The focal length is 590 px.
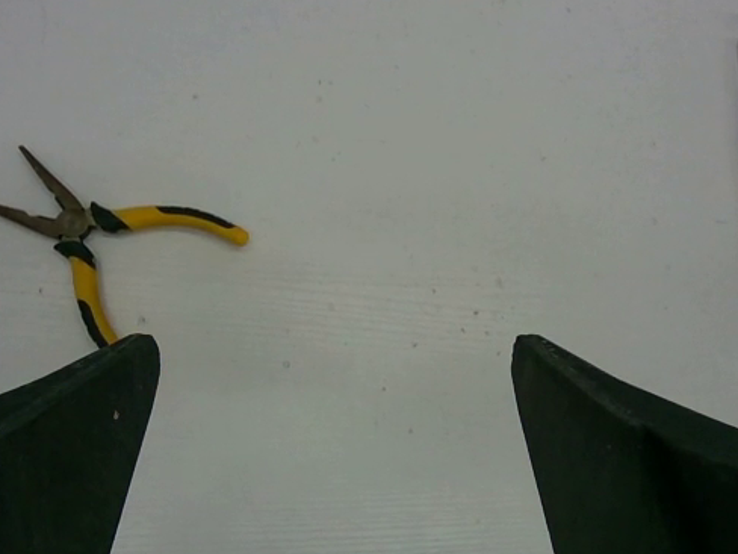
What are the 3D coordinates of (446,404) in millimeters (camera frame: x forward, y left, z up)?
(390, -51, -84)

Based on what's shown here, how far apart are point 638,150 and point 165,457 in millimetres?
410

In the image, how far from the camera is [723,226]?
18.60 inches

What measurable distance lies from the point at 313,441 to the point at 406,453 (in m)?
0.060

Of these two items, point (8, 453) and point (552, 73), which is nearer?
point (8, 453)

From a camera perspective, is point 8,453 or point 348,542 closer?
point 8,453

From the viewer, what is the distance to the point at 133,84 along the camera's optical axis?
1.257 feet

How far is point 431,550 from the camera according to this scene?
36.9 centimetres

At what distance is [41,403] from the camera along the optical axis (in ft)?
0.315

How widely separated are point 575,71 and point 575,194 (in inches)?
4.06

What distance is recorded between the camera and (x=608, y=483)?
9.4 cm

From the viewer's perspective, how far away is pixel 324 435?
1.207ft

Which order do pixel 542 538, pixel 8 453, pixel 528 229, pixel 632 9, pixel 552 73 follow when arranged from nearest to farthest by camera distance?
pixel 8 453
pixel 542 538
pixel 528 229
pixel 552 73
pixel 632 9

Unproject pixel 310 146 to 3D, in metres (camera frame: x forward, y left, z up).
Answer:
(0.404, 0.040, 0.089)

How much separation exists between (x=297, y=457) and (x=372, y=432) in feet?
0.165

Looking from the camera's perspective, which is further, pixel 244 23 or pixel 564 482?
pixel 244 23

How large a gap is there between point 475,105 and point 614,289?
0.171m

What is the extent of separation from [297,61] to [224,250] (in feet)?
0.479

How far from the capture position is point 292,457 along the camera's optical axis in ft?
1.184

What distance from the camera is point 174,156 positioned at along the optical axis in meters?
0.380

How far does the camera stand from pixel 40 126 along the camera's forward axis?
14.33 inches

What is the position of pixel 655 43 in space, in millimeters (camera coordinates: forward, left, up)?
(494, -239, 195)

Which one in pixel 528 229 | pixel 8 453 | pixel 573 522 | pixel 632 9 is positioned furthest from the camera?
pixel 632 9
